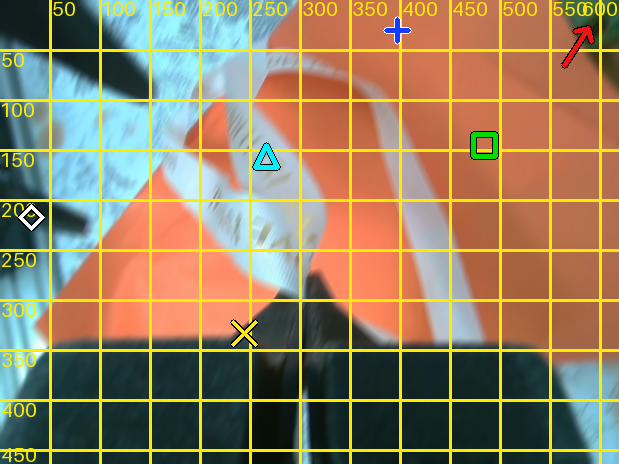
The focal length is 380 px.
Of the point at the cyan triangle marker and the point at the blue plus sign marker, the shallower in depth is the point at the cyan triangle marker.
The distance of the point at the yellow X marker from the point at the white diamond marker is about eight centimetres.
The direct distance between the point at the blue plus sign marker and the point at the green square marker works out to nine centimetres.
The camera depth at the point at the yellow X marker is eight centimetres.
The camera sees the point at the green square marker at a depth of twenty-one centimetres.
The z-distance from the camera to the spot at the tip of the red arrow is twenty-one centimetres.
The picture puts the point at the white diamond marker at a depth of twelve centimetres.
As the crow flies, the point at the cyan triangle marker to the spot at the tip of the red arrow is twenty centimetres.
